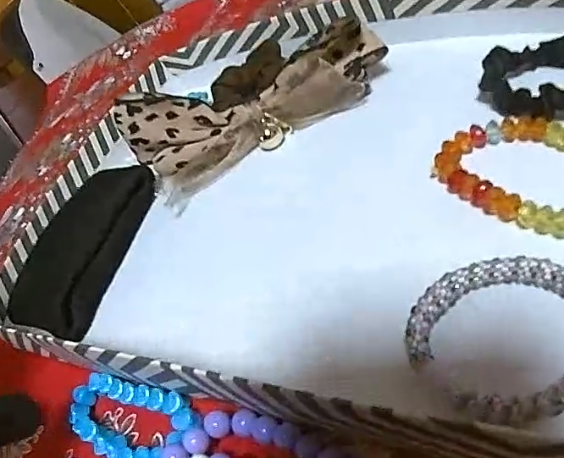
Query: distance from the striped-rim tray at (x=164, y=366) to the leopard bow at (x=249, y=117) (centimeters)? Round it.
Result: 16 centimeters.
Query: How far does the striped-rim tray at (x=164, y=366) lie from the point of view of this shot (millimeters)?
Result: 151 millimeters.
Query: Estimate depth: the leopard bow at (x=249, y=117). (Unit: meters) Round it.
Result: 0.27 meters.
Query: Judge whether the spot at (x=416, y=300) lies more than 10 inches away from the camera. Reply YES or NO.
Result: NO.
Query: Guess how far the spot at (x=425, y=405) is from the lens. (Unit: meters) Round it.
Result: 0.14 meters.
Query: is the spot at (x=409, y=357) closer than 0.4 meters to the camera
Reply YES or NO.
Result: YES.
